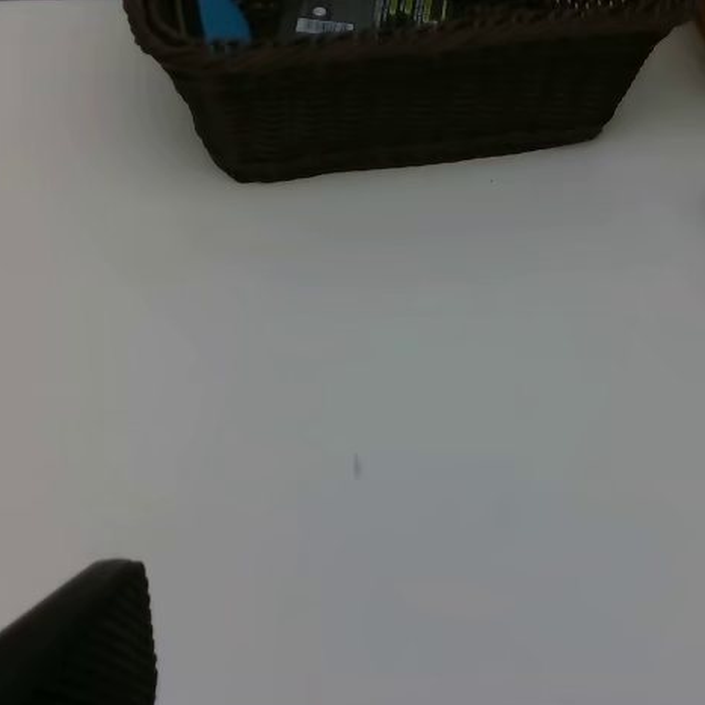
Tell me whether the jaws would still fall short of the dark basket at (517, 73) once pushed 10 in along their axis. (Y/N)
Y

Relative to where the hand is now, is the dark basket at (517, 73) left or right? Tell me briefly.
Looks like right.

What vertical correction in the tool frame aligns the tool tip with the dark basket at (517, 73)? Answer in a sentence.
The dark basket at (517, 73) is 1.0 in up.

